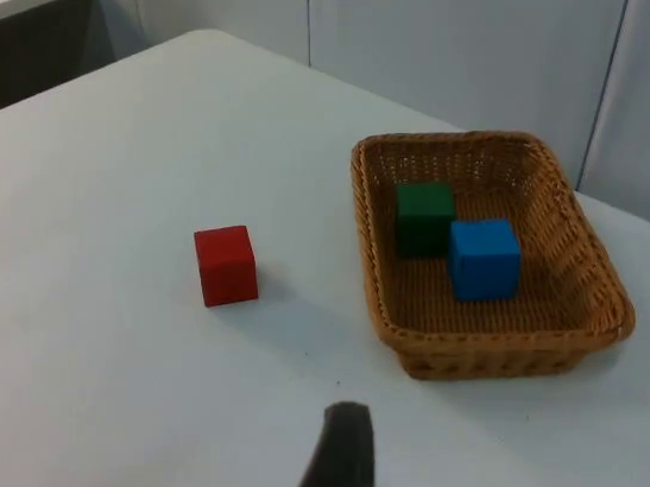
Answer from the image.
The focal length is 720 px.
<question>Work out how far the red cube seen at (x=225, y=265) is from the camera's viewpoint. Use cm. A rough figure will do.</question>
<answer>62 centimetres</answer>
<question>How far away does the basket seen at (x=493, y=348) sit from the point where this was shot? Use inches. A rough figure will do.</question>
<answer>20 inches</answer>
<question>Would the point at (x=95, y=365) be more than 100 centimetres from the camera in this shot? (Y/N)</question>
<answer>N</answer>
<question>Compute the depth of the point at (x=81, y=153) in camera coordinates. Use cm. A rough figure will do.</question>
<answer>84 centimetres</answer>
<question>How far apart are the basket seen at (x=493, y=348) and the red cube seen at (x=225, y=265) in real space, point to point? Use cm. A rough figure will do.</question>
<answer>23 centimetres</answer>
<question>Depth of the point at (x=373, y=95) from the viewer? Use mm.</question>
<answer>940 millimetres</answer>
